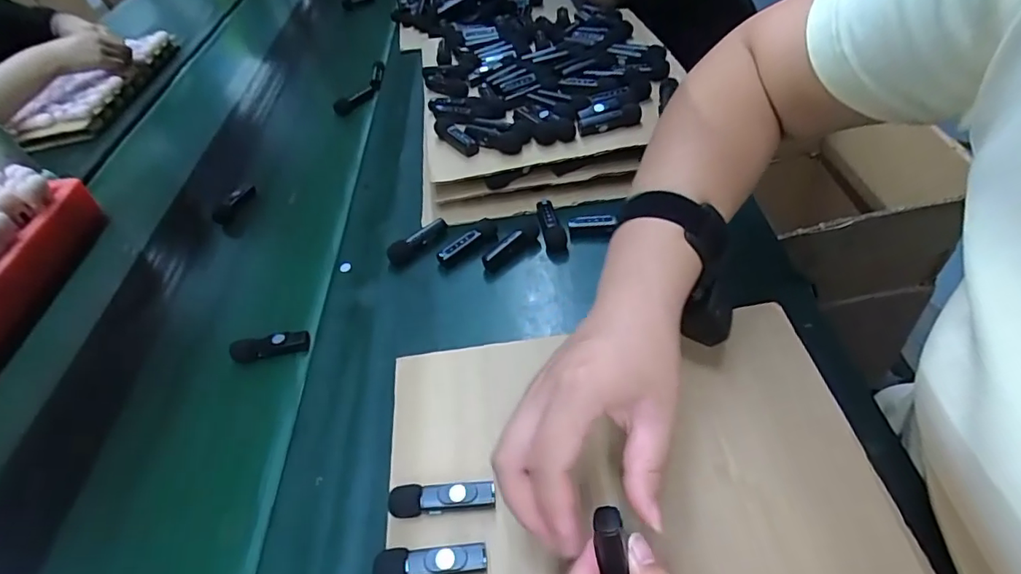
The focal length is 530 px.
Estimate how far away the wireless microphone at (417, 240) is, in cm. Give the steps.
Edge pixels: (388, 260), (445, 222)
Actual size across the view ~ 6.5 cm
Apparent size = sqrt((445 - 388)**2 + (260 - 222)**2) = 69 px
Distance = focal length * actual size / apparent size = 530 * 6.5 / 69 = 49.9 cm
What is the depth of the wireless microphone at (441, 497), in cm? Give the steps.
Edge pixels: (387, 504), (495, 489)
Actual size across the view ~ 6.7 cm
Apparent size = sqrt((495 - 387)**2 + (504 - 489)**2) = 109 px
Distance = focal length * actual size / apparent size = 530 * 6.7 / 109 = 32.6 cm
